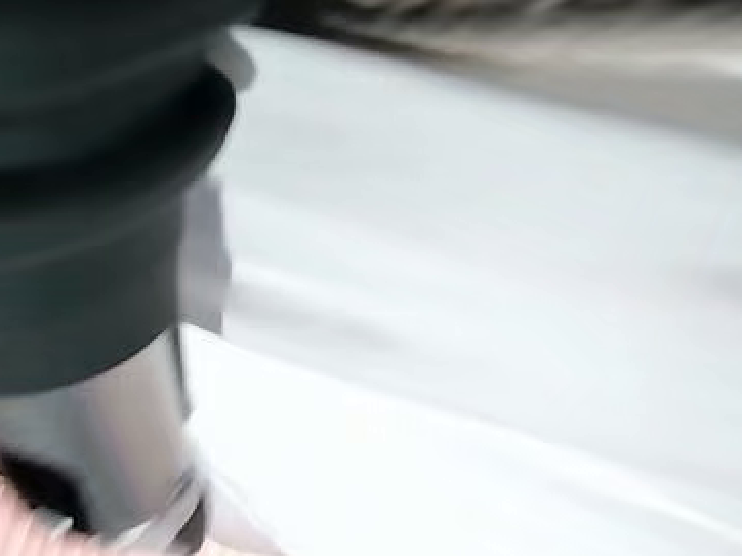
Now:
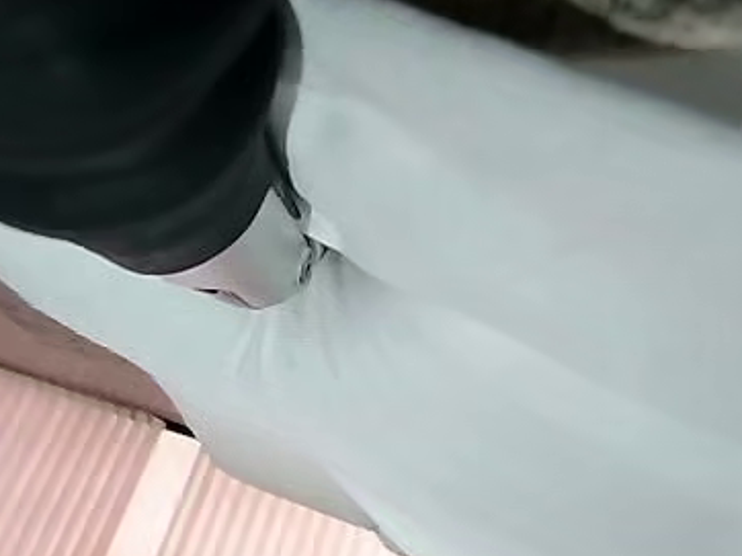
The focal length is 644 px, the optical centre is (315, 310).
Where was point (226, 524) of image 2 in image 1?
out of view
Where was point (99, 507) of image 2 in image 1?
out of view
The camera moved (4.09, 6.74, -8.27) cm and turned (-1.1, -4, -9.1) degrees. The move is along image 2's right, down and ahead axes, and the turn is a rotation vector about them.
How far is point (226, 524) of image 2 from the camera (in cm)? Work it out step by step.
Match in image 1: out of view, so can't triangulate
Depth by eye: about 179.4 cm
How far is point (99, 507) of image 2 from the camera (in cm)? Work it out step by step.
Match in image 1: out of view, so can't triangulate
Depth by eye: about 177.4 cm
